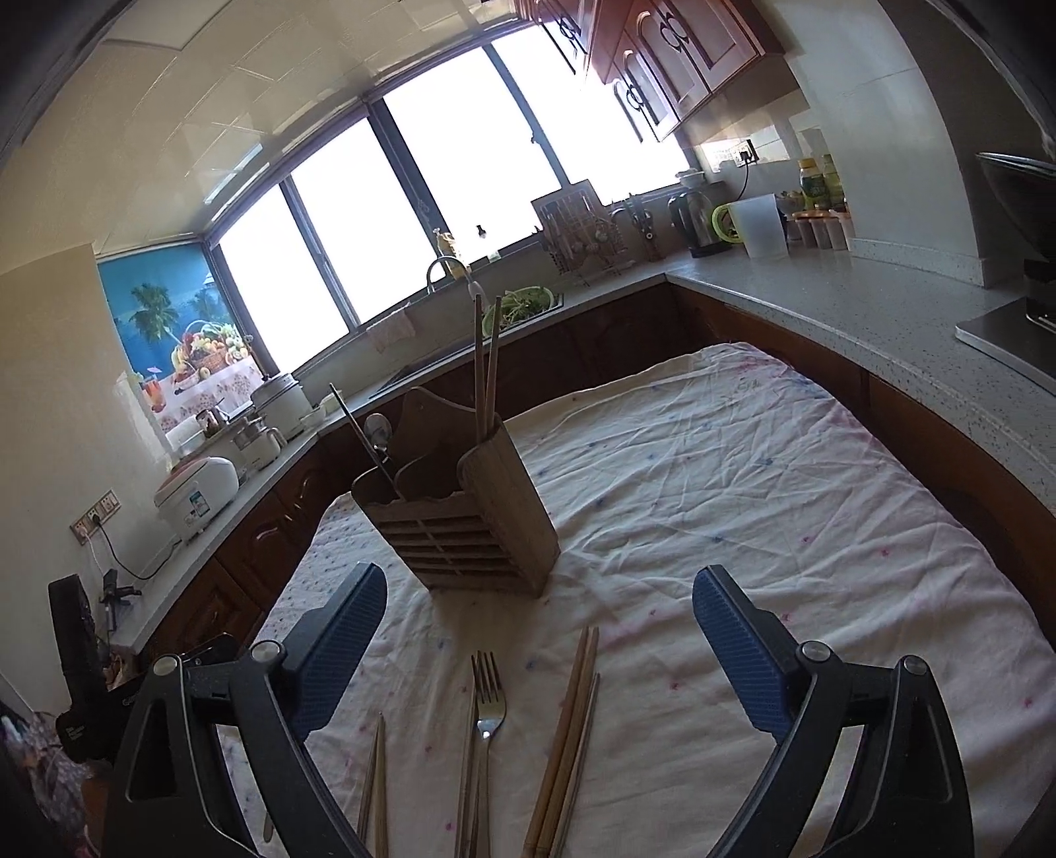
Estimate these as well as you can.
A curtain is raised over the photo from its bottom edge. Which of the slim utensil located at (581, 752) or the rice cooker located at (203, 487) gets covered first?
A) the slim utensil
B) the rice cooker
A) the slim utensil
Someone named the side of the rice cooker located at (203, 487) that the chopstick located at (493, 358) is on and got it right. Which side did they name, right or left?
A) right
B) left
A) right
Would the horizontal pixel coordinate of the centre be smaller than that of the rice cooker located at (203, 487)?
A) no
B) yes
A) no
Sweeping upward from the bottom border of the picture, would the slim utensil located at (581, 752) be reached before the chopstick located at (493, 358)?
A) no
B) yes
B) yes
